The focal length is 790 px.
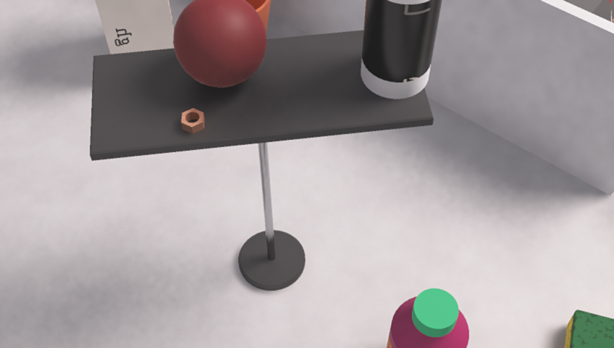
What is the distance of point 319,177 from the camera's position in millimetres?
733

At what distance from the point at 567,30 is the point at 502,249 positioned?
0.192 metres

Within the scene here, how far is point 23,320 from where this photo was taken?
25.56 inches

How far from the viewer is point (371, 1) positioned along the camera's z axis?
0.445m

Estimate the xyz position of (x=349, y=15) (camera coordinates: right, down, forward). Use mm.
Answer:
(42, -156, 782)

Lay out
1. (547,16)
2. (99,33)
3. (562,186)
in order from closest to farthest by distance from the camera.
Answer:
1. (547,16)
2. (562,186)
3. (99,33)

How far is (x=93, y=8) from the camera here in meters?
0.868

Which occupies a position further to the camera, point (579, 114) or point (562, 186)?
point (562, 186)

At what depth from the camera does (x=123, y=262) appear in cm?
68.0

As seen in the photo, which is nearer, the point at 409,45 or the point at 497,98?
the point at 409,45

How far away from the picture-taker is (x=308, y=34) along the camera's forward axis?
84.3 centimetres

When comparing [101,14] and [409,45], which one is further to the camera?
[101,14]

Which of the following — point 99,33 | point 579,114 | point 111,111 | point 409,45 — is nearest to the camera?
point 409,45

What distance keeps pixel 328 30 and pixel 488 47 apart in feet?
0.622

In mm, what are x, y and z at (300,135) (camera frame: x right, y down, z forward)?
(-4, -23, 480)

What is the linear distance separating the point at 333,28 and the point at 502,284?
0.313 meters

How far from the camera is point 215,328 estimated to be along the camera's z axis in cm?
64.4

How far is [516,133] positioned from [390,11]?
0.344 meters

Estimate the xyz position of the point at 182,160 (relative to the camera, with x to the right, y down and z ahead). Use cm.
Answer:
(-11.7, -1.3, 74.5)

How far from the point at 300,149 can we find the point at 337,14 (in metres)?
0.147

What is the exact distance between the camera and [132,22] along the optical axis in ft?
2.407

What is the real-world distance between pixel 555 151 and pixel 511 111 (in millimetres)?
54

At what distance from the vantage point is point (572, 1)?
0.729 meters
